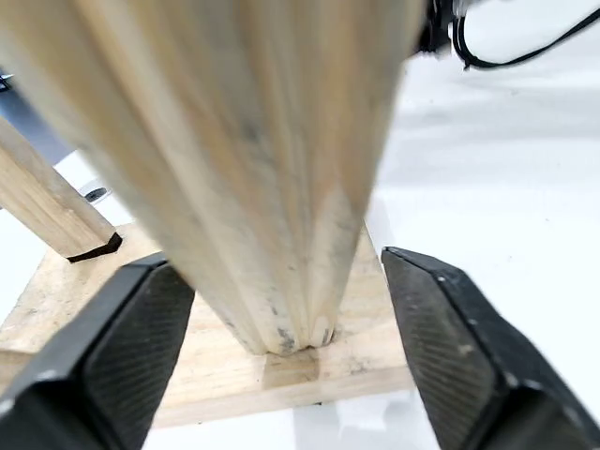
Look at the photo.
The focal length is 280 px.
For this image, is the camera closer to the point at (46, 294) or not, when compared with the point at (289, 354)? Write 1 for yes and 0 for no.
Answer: 0
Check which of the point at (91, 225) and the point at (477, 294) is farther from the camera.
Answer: The point at (91, 225).
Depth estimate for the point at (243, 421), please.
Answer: 0.131 metres.
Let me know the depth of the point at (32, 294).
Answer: 0.177 metres.
